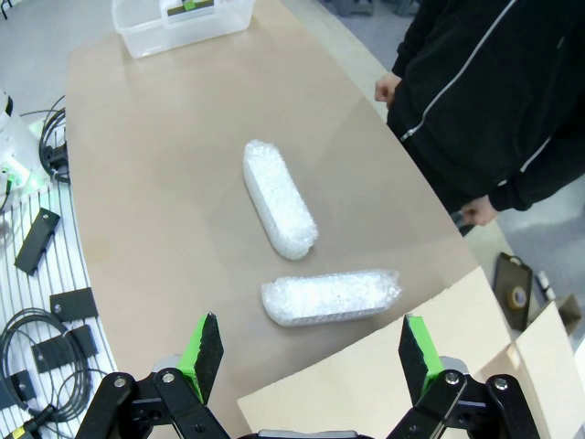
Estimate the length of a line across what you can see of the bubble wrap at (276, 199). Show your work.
Actual size: about 18.1 cm
Edges: (248, 142), (304, 256)
Size in pixels = sqrt((304 - 248)^2 + (256 - 142)^2) = 127 px
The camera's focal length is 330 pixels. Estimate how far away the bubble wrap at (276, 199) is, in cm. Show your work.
Distance = focal length * actual size / size in pixels = 330 * 18.1 / 127 = 47.0 cm
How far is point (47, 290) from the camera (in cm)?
54.8
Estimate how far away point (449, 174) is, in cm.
60.6
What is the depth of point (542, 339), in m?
0.373
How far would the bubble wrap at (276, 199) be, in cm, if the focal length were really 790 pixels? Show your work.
Distance = focal length * actual size / size in pixels = 790 * 18.1 / 127 = 112.6 cm
